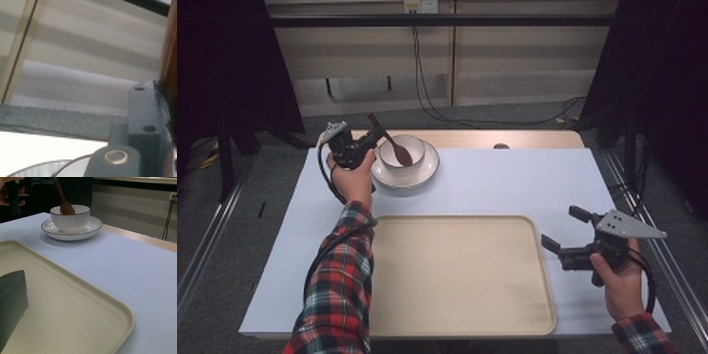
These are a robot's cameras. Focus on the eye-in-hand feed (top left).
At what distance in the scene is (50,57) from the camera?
1.454 m

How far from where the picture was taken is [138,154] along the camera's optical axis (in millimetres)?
70

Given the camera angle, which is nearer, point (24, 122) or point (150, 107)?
point (150, 107)

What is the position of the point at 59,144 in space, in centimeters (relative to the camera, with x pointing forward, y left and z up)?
(34.7, 3.0, -5.9)

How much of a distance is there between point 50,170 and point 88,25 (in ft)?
4.041

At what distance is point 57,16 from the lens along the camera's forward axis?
53.51 inches

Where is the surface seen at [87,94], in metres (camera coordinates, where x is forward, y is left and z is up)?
(1.799, 0.001, -0.033)

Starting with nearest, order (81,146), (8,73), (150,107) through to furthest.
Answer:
(150,107), (81,146), (8,73)

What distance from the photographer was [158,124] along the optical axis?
78mm

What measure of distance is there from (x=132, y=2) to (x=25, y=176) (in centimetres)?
84.0

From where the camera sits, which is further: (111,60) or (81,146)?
(111,60)

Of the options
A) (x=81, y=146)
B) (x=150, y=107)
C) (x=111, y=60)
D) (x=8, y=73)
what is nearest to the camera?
(x=150, y=107)

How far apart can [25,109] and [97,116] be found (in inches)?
15.25

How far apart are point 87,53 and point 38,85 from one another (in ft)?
1.135

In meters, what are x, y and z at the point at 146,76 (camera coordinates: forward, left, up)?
(1.702, -0.321, 0.064)

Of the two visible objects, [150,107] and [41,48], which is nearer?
[150,107]

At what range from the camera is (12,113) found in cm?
147.4

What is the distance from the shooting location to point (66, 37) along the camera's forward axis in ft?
4.670

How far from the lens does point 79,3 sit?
135.7 cm

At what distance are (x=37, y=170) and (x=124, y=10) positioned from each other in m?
1.286

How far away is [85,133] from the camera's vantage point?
1.549m

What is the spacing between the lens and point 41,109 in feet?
5.200

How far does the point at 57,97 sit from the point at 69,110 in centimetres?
9.0
